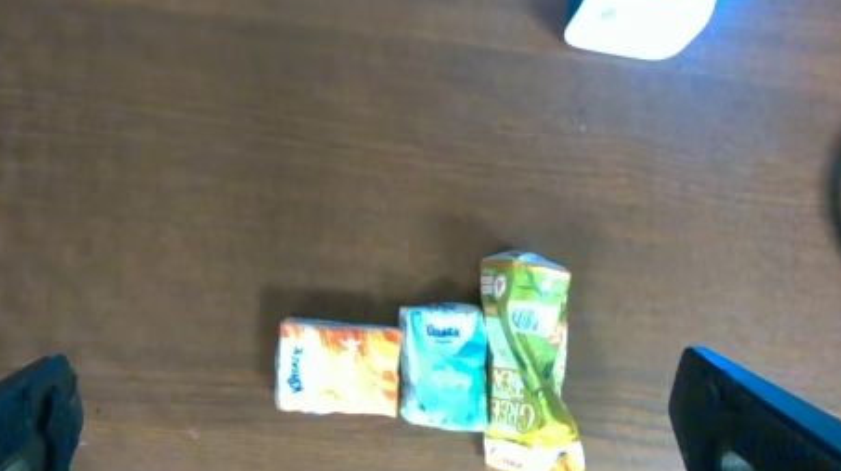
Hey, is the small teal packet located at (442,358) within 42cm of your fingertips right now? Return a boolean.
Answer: true
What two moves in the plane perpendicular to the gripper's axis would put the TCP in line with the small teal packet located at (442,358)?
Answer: right: 3.7cm; down: 19.1cm
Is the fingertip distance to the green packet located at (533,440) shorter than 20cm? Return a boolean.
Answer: false
